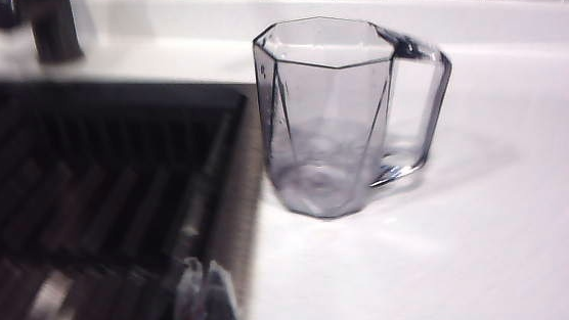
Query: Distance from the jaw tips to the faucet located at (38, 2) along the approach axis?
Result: Approx. 35.2 cm.
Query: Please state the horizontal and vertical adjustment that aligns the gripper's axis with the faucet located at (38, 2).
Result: It's 19.3 cm to the left and 7.0 cm down.
